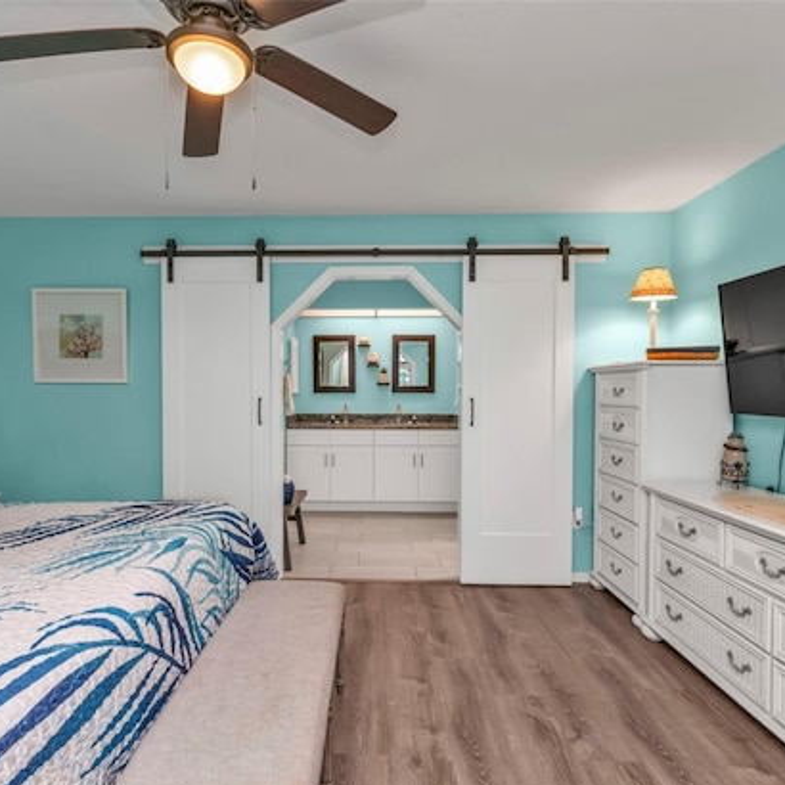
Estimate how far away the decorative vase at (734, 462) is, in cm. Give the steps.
Endpoints: (734, 432), (734, 484)
True size: about 25.6 cm
Size in pixels = 484 - 432 = 52 px
Focal length: about 560 px
Depth = focal length * true size / size in pixels = 560 * 25.6 / 52 = 275.7 cm
